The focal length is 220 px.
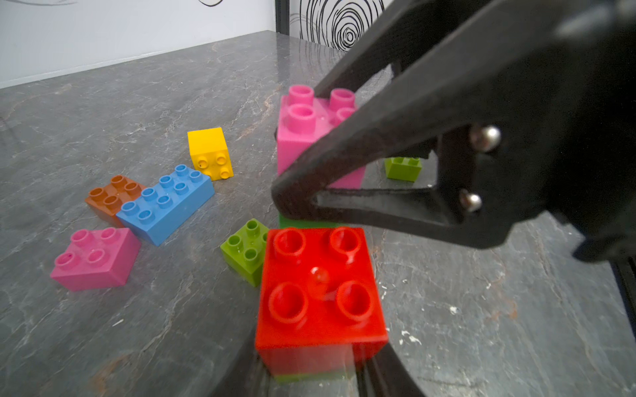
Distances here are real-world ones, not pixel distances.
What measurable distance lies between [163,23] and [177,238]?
0.47 metres

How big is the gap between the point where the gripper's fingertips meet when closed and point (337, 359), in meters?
0.03

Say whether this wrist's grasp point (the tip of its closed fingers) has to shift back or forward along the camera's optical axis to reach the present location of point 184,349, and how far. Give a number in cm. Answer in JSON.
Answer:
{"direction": "forward", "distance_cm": 3.4}

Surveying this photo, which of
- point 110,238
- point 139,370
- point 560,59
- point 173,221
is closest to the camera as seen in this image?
point 560,59

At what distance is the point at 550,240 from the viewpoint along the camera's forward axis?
0.21 m

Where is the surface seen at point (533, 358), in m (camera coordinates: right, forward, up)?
(0.138, 0.141, -0.094)

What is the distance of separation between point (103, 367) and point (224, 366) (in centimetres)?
6.5

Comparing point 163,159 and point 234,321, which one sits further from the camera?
point 163,159

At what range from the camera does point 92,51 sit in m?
0.37

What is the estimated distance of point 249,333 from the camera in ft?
0.45

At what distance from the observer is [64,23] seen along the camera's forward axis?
33.5 centimetres

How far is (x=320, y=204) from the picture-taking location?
0.08m

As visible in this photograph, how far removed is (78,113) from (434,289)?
43.7cm

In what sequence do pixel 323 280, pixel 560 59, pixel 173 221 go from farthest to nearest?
pixel 173 221 > pixel 323 280 > pixel 560 59

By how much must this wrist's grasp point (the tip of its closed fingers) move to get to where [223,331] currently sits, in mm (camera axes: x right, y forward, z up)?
(-57, 42, -26)

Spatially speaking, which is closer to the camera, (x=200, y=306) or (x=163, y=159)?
(x=200, y=306)

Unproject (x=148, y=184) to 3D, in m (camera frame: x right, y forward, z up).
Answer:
(-0.159, 0.213, 0.013)

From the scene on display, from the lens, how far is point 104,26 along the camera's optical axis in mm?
371

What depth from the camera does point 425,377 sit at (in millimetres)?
130

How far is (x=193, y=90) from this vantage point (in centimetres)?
35.2

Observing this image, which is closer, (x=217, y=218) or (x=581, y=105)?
(x=581, y=105)

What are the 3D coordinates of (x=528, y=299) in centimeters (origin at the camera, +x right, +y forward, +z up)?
(15.8, 16.7, -7.0)

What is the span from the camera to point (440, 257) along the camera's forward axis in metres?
0.19

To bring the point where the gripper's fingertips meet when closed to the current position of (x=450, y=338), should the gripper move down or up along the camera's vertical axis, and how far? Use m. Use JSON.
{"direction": "down", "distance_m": 0.034}

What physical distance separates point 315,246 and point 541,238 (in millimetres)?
253

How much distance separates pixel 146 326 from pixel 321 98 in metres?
0.16

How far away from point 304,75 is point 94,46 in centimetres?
35.0
